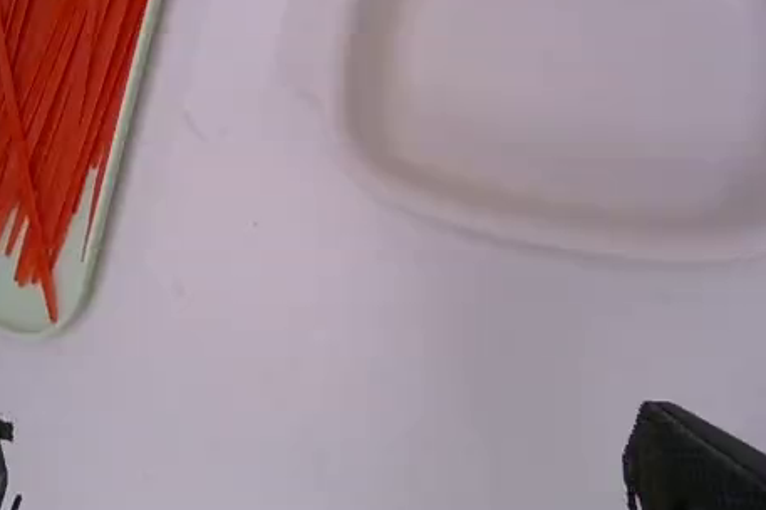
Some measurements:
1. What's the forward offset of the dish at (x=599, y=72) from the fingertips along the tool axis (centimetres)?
21.0 centimetres
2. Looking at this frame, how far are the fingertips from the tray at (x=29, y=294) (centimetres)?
29.9 centimetres
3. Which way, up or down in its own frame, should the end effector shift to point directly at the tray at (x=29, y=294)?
down
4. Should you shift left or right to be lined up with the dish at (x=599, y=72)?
right
